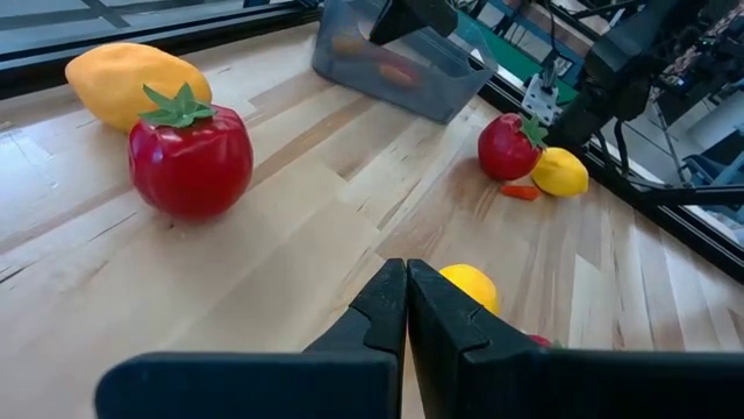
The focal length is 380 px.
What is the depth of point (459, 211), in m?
0.354
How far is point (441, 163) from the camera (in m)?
0.392
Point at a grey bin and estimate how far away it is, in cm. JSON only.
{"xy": [414, 71], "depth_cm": 39.2}
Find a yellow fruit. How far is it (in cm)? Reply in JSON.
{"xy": [107, 75], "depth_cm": 21.3}
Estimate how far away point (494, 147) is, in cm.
39.1
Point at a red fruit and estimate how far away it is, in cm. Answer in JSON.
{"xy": [509, 140], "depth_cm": 38.3}
